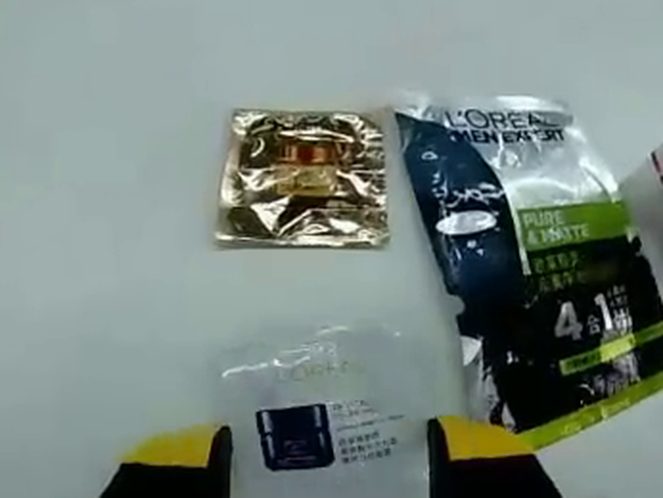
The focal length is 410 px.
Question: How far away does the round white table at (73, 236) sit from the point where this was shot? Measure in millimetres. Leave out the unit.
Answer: 137

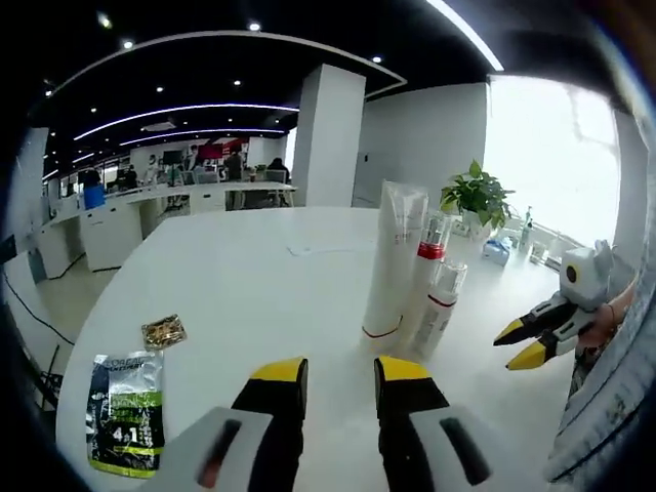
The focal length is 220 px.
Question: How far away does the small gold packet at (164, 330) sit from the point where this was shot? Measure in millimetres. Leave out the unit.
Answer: 206

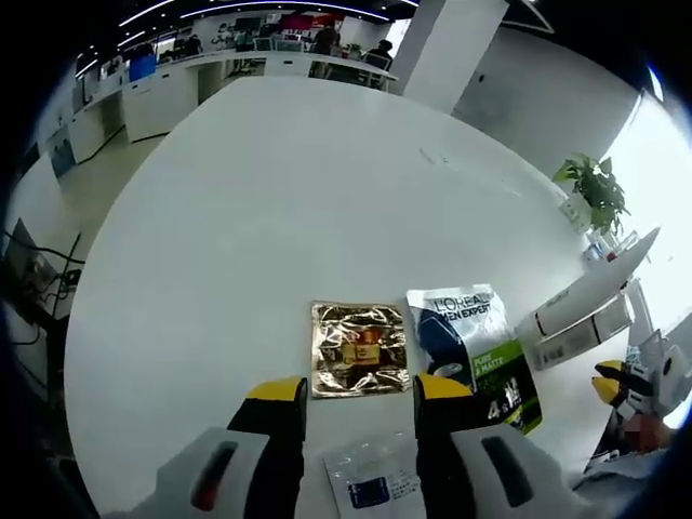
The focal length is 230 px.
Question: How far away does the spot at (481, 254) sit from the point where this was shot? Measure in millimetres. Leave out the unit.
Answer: 235

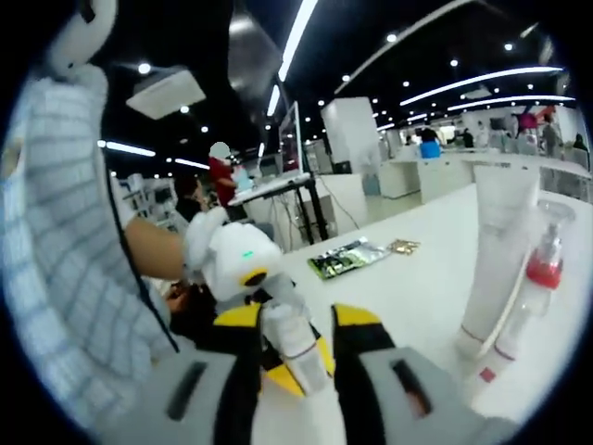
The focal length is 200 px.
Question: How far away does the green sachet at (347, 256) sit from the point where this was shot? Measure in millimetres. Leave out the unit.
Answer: 421

